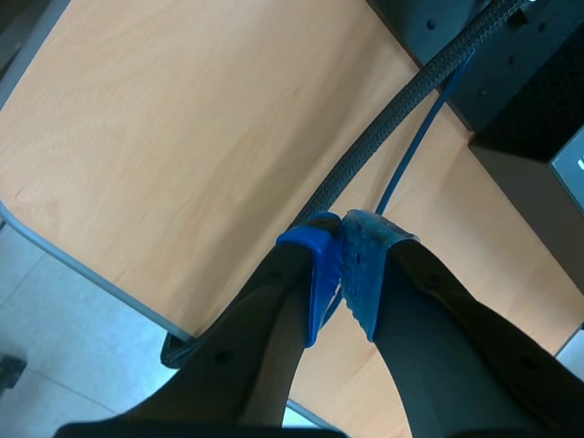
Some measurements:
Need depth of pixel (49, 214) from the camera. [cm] 25
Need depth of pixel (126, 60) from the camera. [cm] 24
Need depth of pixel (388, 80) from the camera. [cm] 27
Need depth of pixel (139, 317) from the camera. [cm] 102
